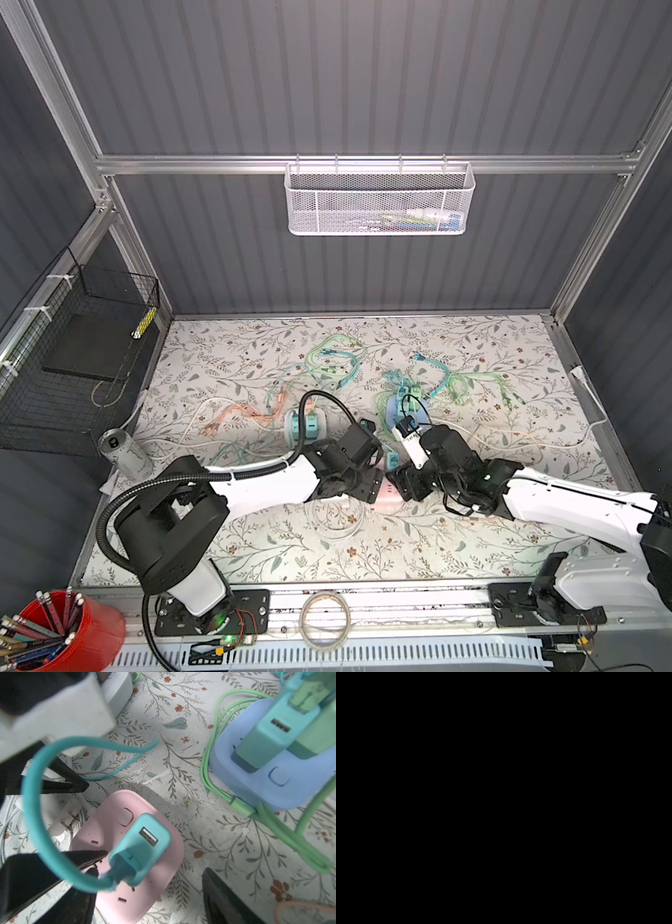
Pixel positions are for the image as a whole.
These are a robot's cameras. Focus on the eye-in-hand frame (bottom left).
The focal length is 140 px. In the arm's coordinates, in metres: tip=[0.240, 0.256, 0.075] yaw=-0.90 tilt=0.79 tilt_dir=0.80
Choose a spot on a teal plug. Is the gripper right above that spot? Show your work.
Teal plug: at (143, 844)
Where the gripper would land: (148, 875)
Offset right in the picture ≈ -0.001 m
Offset up in the picture ≈ 0.019 m
Picture right, in the arm's axes = (cos(yaw), sin(yaw)) = (cos(-0.90), sin(-0.90)) = (0.622, -0.783)
Picture up, in the arm's axes = (-sin(yaw), cos(yaw)) = (0.783, 0.622)
Move = offset right · picture right + offset up · picture up = -0.001 · (0.622, -0.783) + 0.019 · (0.783, 0.622) = (0.014, 0.013) m
Goal = tip + move = (0.240, 0.256) + (0.014, 0.013) = (0.254, 0.269) m
Distance to move = √(0.014² + 0.013²) = 0.019 m
Lined up (within 0.02 m)? 0.019 < 0.02, so yes
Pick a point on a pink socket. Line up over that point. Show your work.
Pink socket: at (143, 889)
Where the gripper would land: (148, 875)
Offset right in the picture ≈ -0.009 m
Offset up in the picture ≈ -0.017 m
Picture right, in the arm's axes = (cos(yaw), sin(yaw)) = (cos(-0.90), sin(-0.90)) = (0.622, -0.783)
Picture up, in the arm's axes = (-sin(yaw), cos(yaw)) = (0.783, 0.622)
Move = offset right · picture right + offset up · picture up = -0.009 · (0.622, -0.783) + (-0.017) · (0.783, 0.622) = (-0.019, -0.004) m
Goal = tip + move = (0.240, 0.256) + (-0.019, -0.004) = (0.221, 0.252) m
Distance to move = √((-0.019)² + (-0.004)²) = 0.019 m
Lined up before the move (within 0.02 m)? 0.019 < 0.02, so yes
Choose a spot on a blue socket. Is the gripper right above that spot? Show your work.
Blue socket: at (282, 781)
Where the gripper would land: (148, 875)
Offset right in the picture ≈ 0.122 m
Offset up in the picture ≈ 0.070 m
Picture right, in the arm's axes = (cos(yaw), sin(yaw)) = (cos(-0.90), sin(-0.90)) = (0.622, -0.783)
Picture up, in the arm's axes = (-sin(yaw), cos(yaw)) = (0.783, 0.622)
Move = offset right · picture right + offset up · picture up = 0.122 · (0.622, -0.783) + 0.070 · (0.783, 0.622) = (0.131, -0.052) m
Goal = tip + move = (0.240, 0.256) + (0.131, -0.052) = (0.371, 0.204) m
Distance to move = √(0.131² + (-0.052)²) = 0.141 m
Lined up (within 0.02 m)? 0.141 ≥ 0.02, so no
